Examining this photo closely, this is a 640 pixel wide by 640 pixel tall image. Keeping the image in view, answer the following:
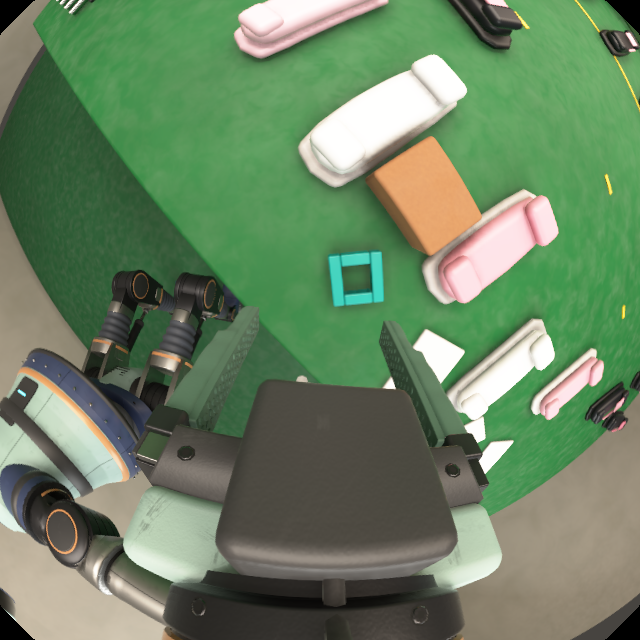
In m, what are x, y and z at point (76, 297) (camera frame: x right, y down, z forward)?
(-1.642, -0.152, 1.189)

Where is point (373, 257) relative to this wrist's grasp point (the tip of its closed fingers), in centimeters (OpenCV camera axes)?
(7.8, -9.5, 19.7)

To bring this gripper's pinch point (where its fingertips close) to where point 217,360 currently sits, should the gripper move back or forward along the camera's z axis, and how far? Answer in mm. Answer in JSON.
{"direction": "back", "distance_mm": 65}

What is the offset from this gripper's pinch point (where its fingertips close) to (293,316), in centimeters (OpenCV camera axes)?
(-4.5, -0.9, 26.2)

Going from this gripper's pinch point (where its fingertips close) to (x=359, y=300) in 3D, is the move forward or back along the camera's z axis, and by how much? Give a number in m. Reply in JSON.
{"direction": "forward", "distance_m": 0.225}

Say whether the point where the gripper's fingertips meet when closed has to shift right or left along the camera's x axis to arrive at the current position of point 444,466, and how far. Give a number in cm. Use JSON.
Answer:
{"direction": "right", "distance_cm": 3.2}

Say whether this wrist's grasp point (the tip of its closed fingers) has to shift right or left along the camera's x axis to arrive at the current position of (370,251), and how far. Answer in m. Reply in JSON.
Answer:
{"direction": "right", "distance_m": 0.074}

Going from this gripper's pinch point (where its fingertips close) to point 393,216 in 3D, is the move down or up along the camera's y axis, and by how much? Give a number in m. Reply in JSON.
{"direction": "up", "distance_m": 0.151}

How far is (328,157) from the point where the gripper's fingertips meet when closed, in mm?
229

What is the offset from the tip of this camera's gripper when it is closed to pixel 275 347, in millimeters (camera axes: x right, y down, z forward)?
(-226, 136, 1123)

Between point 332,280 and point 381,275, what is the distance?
0.244ft

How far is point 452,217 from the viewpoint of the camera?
28.2 cm

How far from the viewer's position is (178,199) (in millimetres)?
348

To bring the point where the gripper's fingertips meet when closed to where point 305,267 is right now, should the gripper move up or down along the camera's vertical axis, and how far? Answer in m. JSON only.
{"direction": "up", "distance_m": 0.085}

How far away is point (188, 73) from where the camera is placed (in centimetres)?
25.0

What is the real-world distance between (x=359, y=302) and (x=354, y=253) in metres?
0.076

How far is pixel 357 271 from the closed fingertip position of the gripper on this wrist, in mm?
249

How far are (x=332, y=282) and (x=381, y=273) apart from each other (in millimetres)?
75

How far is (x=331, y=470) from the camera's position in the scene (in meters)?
0.032

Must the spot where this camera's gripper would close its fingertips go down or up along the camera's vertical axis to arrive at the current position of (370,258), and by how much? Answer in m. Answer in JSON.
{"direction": "up", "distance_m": 0.094}
